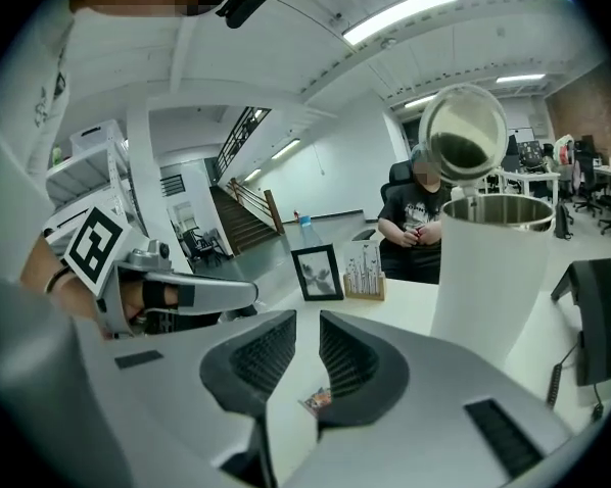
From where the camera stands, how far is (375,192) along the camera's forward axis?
3.20 metres

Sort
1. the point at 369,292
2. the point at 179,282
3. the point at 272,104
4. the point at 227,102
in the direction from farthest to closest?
the point at 272,104 → the point at 227,102 → the point at 369,292 → the point at 179,282

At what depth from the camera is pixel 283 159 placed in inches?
182.72

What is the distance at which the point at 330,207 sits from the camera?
4.25m

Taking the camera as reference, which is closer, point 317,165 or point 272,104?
point 272,104

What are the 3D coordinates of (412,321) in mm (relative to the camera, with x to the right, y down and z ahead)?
(204, 150, 246)

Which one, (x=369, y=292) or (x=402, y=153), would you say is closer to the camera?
(x=369, y=292)

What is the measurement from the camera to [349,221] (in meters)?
3.48

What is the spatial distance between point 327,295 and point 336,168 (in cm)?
386.2

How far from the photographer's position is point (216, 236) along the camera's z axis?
320.7cm

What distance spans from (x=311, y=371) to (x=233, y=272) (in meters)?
2.64

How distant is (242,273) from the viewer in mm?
2363

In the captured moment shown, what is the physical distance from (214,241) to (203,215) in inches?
26.43

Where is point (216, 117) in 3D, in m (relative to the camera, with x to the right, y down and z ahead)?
(-3.750, -5.206, 4.813)

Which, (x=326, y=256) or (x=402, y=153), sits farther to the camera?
(x=402, y=153)

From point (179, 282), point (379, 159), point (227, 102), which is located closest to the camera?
point (179, 282)

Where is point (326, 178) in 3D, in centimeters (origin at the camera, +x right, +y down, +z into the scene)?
(55.9, -176.7, 392.8)

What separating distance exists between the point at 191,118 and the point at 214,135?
1.24 metres

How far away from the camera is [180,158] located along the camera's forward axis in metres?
5.56

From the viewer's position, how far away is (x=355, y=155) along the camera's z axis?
314.2 centimetres

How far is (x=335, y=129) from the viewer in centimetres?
312.7

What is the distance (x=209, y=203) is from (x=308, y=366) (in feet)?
11.98

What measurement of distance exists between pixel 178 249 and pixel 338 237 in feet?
8.25
